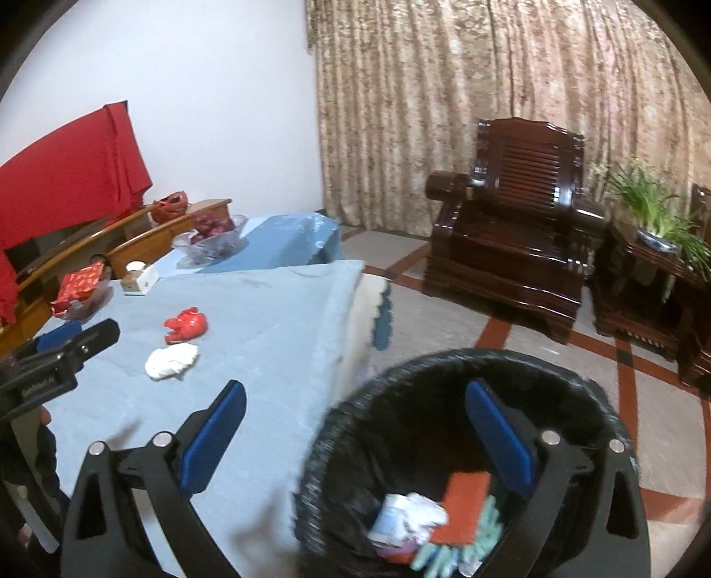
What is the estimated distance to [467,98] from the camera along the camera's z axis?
1385 millimetres

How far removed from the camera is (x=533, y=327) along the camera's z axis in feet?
3.60

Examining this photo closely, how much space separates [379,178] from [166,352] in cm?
224.3

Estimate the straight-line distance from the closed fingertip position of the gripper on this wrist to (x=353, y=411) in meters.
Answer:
0.15

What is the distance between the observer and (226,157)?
1.72 metres

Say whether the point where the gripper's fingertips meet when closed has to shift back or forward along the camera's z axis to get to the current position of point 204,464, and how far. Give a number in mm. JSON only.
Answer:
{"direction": "back", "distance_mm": 64}

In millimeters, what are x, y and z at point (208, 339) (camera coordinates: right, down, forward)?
(-252, 63, 417)

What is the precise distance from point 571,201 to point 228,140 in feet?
7.85

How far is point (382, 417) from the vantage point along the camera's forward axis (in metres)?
0.28

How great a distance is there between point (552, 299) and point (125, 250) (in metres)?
2.08

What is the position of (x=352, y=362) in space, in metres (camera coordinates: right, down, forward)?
(-0.005, 0.083, 0.378)

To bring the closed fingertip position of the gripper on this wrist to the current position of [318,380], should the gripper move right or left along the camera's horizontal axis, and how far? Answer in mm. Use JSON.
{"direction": "left", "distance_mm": 44}

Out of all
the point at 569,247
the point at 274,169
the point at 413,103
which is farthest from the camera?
the point at 274,169

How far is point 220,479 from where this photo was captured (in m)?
0.21

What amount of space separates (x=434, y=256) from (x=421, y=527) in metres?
1.21

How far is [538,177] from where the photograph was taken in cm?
123.6

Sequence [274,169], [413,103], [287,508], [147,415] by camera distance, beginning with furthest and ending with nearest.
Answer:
[274,169]
[413,103]
[147,415]
[287,508]

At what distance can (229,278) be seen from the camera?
1.900 feet

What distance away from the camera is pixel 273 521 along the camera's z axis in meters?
0.17

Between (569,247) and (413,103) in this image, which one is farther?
(413,103)

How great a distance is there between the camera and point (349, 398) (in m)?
0.27

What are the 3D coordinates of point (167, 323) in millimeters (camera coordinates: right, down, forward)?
(-348, 38, 418)

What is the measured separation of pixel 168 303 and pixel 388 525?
0.64 m

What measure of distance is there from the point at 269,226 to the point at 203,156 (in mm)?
1243

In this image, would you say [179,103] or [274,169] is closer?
[179,103]

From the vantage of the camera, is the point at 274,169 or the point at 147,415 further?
the point at 274,169

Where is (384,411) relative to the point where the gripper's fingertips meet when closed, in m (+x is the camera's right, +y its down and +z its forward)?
(0.030, 0.081, 0.153)
